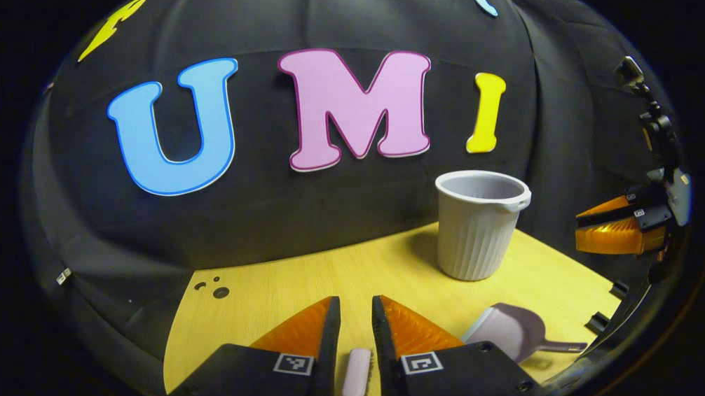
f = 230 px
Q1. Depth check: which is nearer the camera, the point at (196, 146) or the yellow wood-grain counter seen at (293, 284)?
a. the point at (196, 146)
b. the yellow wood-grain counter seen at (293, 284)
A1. a. the point at (196, 146)

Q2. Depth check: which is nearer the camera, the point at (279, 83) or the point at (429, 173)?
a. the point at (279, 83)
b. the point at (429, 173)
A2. a. the point at (279, 83)

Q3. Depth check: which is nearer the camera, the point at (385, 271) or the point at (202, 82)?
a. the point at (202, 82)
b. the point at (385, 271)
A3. a. the point at (202, 82)

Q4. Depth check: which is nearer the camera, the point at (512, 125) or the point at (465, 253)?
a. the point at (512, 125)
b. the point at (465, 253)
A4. b. the point at (465, 253)

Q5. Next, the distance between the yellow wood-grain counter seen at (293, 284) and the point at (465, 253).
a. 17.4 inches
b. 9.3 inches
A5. a. 17.4 inches

